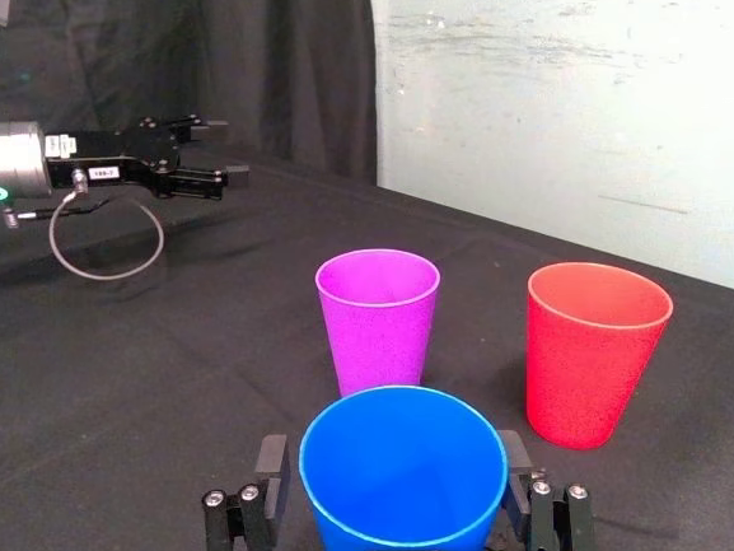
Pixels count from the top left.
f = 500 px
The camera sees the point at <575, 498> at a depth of 14 cm.
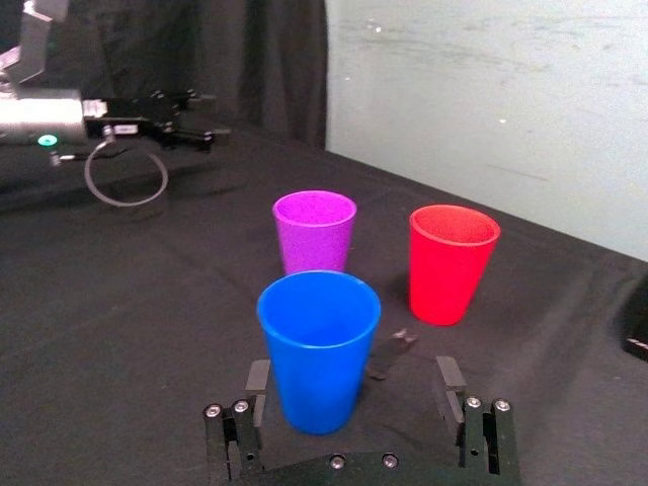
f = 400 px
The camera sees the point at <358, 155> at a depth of 104 cm.
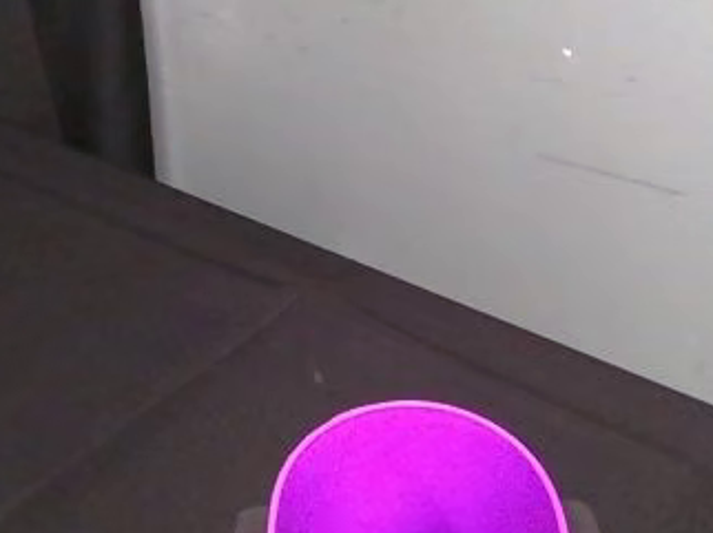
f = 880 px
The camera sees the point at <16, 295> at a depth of 45 cm.
